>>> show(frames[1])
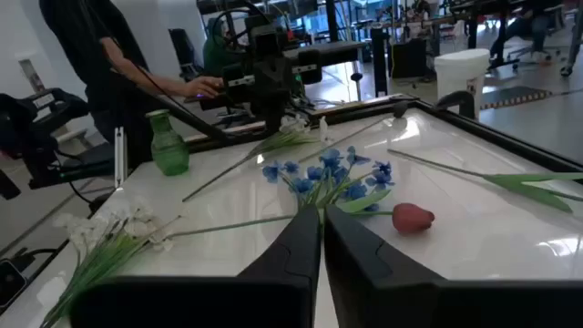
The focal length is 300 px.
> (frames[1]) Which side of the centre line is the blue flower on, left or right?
right
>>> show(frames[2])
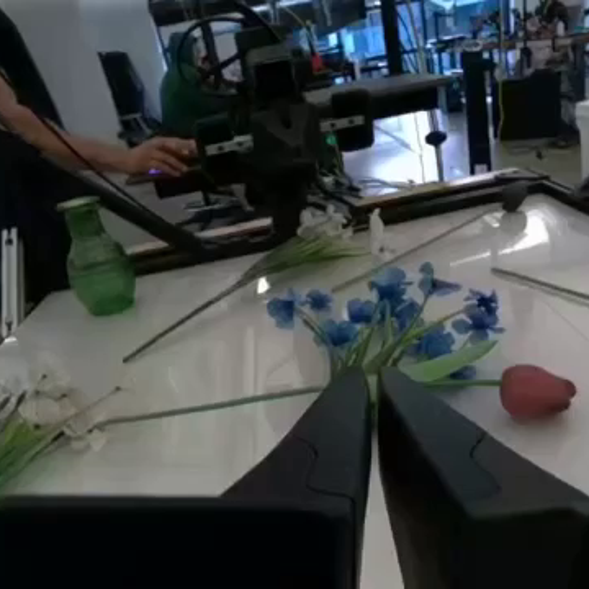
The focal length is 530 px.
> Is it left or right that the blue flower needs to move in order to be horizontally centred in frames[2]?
left
